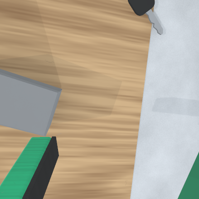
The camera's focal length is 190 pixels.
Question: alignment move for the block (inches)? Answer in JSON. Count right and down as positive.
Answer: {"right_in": -3.4, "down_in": -0.6}

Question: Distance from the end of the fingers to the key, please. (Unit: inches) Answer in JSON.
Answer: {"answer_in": 5.0}

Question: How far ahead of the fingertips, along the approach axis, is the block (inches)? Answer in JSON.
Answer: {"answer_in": 1.2}

